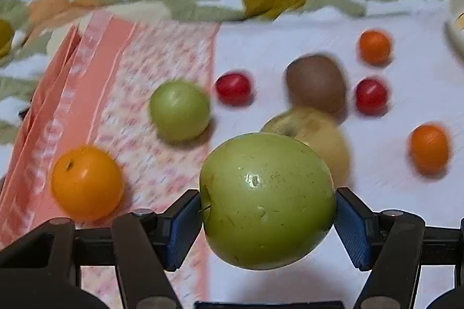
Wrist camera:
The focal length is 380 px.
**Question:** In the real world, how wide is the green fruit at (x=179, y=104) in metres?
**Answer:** About 0.050 metres.

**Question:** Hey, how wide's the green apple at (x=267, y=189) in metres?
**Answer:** Maybe 0.047 metres.

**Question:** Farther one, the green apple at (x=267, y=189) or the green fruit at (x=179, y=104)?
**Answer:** That would be the green fruit.

